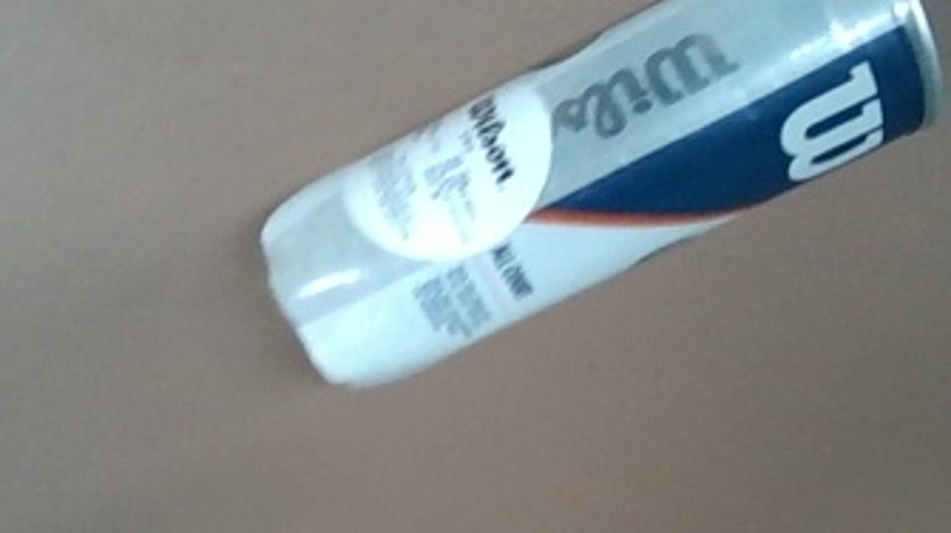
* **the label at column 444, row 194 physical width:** 6.4 centimeters
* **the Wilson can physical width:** 6.7 centimeters
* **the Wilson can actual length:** 20.8 centimeters
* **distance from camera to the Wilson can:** 31.9 centimeters
